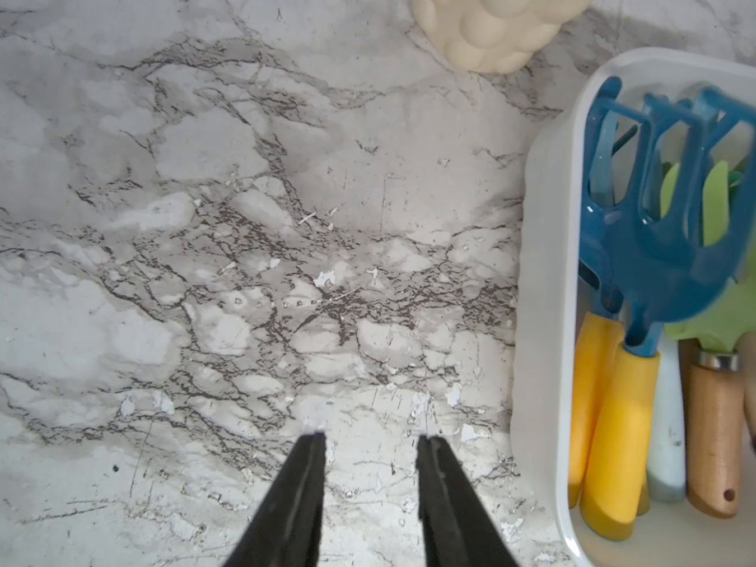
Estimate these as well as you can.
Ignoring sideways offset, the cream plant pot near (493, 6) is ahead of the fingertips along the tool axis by 5.7 inches.
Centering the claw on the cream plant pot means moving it 2.3 inches right and 3.9 inches up.
